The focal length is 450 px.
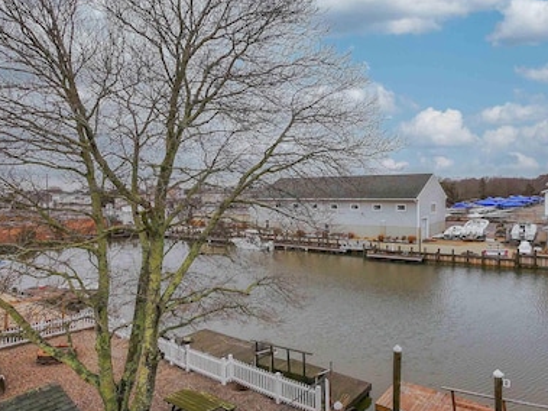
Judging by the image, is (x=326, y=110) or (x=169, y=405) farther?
(x=169, y=405)

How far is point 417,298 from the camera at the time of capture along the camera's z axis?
2139 cm

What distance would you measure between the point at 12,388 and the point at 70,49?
9.37 m

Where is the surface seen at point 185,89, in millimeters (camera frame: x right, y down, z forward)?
(-1491, -2030, 8152)

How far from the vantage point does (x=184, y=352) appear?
525 inches

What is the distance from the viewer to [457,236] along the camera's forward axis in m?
36.6

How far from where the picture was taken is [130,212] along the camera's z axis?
344 inches

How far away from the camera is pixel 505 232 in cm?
3843

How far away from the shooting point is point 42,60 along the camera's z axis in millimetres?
7345

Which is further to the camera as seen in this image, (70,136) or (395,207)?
(395,207)

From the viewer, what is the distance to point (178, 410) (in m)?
10.6

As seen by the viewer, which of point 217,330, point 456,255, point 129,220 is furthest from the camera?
point 456,255

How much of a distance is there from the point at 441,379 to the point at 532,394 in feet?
7.98

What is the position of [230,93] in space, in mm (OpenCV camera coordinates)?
(-710, -1942, 7980)

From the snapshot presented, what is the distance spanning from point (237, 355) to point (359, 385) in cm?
448

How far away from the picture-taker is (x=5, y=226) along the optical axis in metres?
7.06

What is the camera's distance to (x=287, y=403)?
10.8m

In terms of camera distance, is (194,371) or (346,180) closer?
(346,180)

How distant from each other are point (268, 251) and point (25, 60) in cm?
3090

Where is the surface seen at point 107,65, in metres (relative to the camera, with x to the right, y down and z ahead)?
(-2.62, -2.24, 7.70)

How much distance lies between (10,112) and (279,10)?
4.34 m

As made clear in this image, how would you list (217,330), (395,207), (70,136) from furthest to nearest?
(395,207)
(217,330)
(70,136)

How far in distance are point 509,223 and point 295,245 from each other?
23902 millimetres
